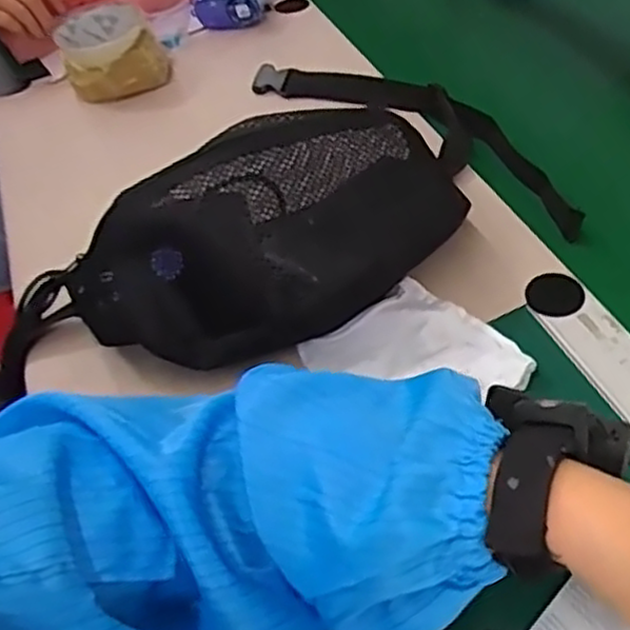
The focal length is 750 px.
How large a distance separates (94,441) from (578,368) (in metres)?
0.27

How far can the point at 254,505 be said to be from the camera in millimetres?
333

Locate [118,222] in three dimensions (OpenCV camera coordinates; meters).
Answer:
(-0.115, -0.057, 0.474)

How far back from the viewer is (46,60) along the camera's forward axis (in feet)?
2.78

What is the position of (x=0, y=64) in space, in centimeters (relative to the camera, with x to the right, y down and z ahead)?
(-32.6, -26.9, 84.2)

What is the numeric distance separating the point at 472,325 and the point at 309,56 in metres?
0.38

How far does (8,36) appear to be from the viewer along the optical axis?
78.8cm

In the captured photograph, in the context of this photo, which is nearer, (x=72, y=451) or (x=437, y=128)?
(x=72, y=451)

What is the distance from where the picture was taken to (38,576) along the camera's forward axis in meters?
0.27

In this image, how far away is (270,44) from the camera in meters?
0.77

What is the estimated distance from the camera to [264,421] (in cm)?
34.1

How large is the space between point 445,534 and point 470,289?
0.815 feet

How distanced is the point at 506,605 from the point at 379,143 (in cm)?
30.1

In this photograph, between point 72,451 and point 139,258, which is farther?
point 139,258

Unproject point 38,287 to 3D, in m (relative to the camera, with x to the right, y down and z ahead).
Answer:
(-0.177, -0.021, 0.528)

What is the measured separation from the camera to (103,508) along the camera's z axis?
31.7 centimetres

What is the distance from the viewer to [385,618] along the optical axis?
0.31 metres

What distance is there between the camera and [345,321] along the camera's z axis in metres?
0.47

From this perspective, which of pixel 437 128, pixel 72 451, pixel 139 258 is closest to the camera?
pixel 72 451

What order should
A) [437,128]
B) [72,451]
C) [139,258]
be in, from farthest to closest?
[437,128]
[139,258]
[72,451]

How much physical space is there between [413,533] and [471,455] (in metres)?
0.04

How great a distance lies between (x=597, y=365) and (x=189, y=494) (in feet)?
0.80
